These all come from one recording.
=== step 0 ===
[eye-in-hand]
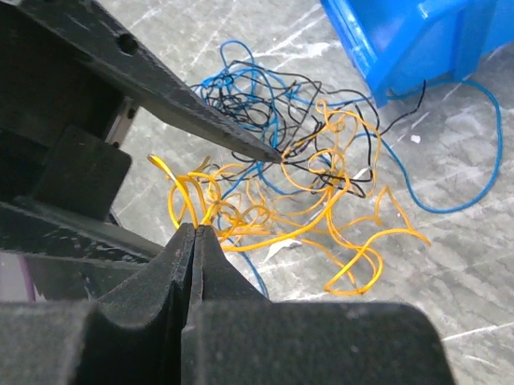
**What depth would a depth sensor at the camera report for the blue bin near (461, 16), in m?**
0.242 m

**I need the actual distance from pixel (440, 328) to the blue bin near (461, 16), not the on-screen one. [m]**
0.201 m

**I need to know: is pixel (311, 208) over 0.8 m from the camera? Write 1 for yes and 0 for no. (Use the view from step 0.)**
0

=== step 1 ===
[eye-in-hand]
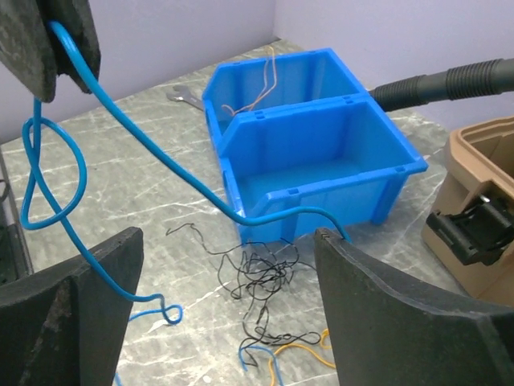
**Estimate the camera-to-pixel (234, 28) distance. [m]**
0.863 m

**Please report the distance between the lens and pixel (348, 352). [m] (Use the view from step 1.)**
0.104 m

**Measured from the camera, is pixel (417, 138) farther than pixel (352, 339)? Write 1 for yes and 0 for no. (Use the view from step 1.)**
1

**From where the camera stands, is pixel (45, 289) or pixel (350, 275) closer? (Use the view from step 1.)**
Pixel (45, 289)

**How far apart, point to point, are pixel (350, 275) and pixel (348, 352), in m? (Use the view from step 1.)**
0.023 m

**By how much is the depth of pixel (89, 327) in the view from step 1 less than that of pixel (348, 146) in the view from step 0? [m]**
0.249 m

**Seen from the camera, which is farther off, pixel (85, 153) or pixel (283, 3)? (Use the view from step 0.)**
Pixel (283, 3)

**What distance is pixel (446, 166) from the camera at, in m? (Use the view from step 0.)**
0.314 m

